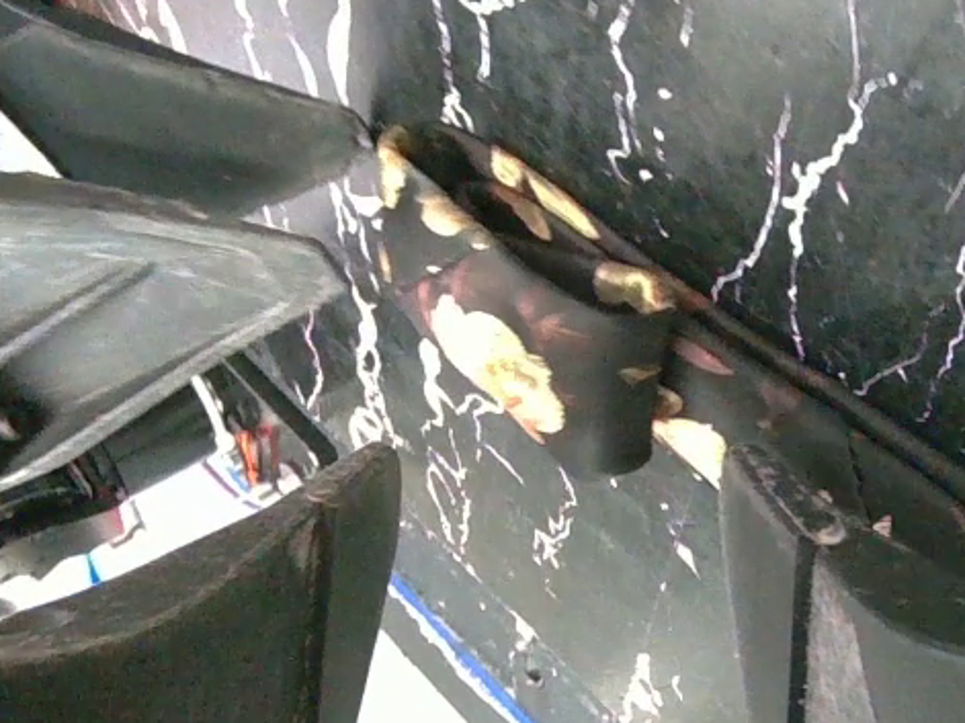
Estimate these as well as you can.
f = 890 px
**Along the gripper's pointing direction, how far is the fingertip plane from the fabric seen at [578, 336]?**
Around 1.5 centimetres.

